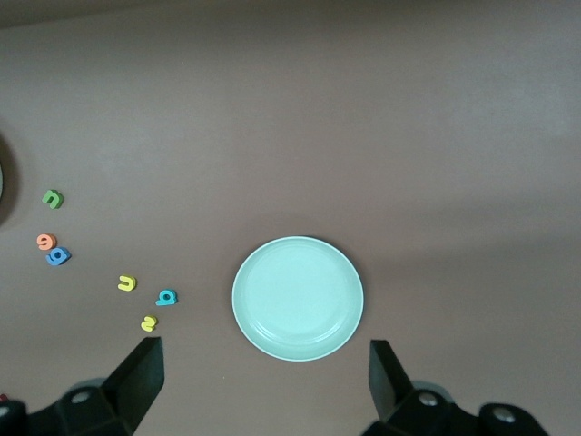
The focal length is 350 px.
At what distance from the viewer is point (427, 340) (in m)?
0.549

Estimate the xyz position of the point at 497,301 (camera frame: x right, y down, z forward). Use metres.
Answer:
(0.313, 0.125, 0.534)

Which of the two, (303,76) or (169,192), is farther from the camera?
(169,192)

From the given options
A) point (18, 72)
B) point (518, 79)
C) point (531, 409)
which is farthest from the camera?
point (531, 409)

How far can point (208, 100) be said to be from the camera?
0.512m

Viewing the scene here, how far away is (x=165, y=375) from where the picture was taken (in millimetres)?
585

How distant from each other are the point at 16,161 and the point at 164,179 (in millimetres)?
237

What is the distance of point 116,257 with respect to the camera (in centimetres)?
55.8

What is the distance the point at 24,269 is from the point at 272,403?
1.525 feet

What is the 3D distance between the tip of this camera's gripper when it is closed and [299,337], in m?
0.411

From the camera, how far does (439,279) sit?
1.750 ft

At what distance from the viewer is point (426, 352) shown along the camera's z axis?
55.3 cm

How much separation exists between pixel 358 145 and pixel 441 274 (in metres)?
0.233

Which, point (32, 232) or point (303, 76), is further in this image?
point (32, 232)

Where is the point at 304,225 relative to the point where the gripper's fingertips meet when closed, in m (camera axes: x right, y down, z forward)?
(0.029, -0.050, 0.369)

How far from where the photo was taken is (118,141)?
20.81 inches

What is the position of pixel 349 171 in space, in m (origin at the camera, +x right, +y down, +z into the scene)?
(0.083, -0.071, 0.517)

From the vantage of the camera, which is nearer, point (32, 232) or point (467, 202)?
point (467, 202)

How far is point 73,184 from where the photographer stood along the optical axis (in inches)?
21.37

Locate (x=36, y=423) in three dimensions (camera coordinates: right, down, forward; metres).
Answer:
(-0.074, 0.059, 0.101)

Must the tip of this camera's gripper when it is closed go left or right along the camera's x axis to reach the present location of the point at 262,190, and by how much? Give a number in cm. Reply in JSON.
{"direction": "left", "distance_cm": 3.4}

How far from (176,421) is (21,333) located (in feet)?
0.987

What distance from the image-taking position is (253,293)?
0.548m

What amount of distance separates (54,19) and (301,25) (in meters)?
0.360

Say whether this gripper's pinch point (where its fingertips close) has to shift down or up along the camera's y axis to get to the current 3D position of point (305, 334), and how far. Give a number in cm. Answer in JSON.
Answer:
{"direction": "down", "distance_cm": 12.2}

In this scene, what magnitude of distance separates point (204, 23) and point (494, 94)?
0.421 m

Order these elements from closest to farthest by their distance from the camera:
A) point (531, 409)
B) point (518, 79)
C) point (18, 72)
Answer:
point (518, 79), point (18, 72), point (531, 409)
